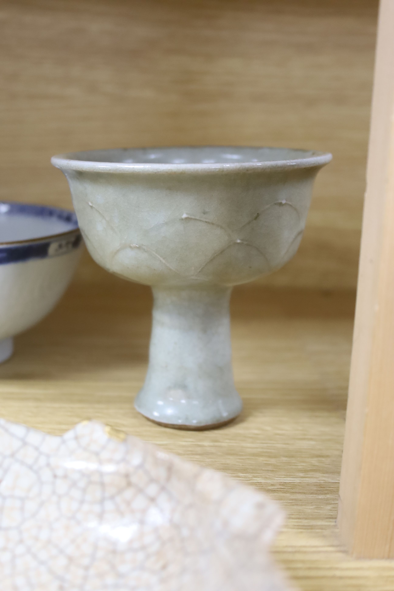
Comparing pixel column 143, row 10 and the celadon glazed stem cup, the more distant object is pixel column 143, row 10.
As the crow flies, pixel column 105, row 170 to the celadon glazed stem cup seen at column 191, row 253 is 5.0 cm.
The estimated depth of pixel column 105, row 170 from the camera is 39.9 cm.
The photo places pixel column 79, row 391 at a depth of 48.6 cm.
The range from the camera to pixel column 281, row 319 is 59.4 cm.
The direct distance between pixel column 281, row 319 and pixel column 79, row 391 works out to 15.8 cm.
